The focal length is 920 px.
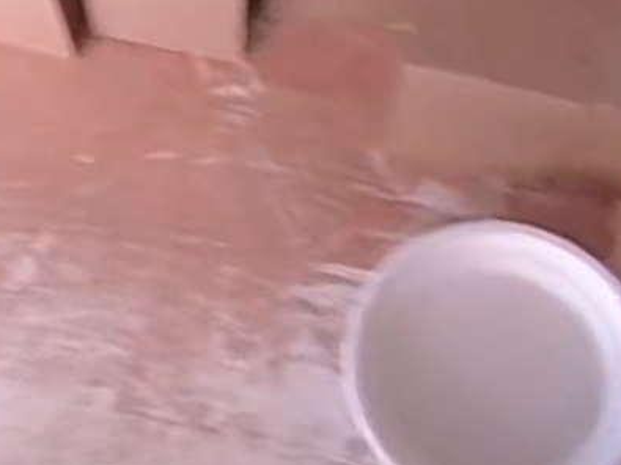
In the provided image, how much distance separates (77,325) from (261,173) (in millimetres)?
162

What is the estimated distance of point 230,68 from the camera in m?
0.663

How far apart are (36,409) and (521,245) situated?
31.6 centimetres

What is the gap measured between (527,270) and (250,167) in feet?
0.654

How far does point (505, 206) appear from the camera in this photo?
629 mm

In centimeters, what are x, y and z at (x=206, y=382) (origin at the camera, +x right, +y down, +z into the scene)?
(-6.7, 9.6, 57.9)

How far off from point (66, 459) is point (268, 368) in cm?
13.8

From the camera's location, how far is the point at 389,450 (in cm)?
52.3

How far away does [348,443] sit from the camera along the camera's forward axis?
1.851ft

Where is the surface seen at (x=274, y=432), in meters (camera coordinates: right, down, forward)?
(-0.023, 0.125, 0.568)

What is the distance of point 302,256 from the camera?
618 mm

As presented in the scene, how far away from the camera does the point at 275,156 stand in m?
0.642

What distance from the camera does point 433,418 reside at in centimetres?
54.8

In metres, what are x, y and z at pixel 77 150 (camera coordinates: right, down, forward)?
(-0.162, -0.057, 0.633)

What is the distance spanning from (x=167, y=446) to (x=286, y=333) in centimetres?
10.5

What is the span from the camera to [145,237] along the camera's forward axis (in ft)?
2.015

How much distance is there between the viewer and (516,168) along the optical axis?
2.029 ft
